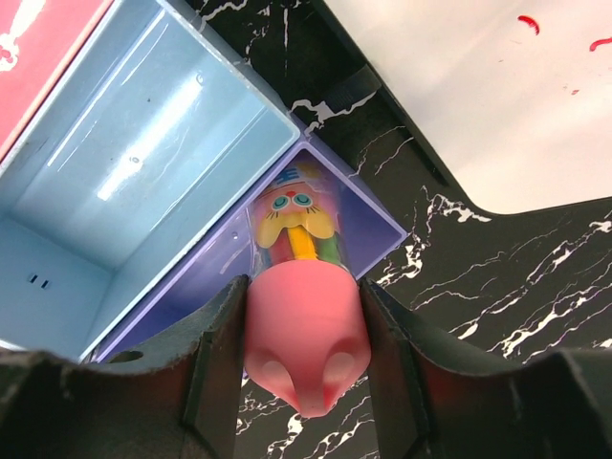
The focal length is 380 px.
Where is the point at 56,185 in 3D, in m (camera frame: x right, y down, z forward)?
(-0.143, -0.027, 0.210)

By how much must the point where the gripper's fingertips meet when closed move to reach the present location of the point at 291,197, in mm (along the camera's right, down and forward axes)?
(-6, -34, 6)

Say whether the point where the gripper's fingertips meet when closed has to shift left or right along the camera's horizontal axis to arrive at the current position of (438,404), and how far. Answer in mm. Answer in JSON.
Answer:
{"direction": "right", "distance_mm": 23}

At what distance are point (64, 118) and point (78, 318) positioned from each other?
0.354 ft

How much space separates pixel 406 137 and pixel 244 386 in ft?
0.809

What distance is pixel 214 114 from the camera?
204 mm

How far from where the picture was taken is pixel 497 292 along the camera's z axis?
1.038 ft

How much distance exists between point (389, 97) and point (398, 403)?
15.4cm

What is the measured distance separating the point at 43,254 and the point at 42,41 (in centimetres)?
14.2

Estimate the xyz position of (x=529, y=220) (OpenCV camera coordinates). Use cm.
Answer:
(16.7, -1.0, 28.2)

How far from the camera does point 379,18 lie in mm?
164

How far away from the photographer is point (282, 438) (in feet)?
1.236

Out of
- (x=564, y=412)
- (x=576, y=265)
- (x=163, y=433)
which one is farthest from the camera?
(x=576, y=265)

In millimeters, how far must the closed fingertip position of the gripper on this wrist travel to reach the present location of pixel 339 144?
110

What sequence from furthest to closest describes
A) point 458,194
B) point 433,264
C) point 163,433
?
point 433,264, point 458,194, point 163,433

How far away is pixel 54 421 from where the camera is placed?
0.039m

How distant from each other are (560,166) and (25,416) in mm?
228

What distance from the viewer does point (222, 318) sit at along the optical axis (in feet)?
0.323

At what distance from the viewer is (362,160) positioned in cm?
23.6

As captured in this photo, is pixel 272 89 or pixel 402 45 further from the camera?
pixel 272 89

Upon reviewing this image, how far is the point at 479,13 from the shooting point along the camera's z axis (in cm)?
14.9

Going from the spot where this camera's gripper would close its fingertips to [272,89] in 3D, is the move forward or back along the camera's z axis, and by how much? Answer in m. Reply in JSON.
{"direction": "forward", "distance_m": 0.051}

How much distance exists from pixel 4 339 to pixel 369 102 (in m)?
0.221

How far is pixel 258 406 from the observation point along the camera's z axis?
0.345 metres

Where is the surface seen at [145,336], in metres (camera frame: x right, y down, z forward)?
(-0.103, 0.065, 0.235)

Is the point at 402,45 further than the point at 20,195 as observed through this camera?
No

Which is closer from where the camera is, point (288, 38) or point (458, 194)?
point (288, 38)
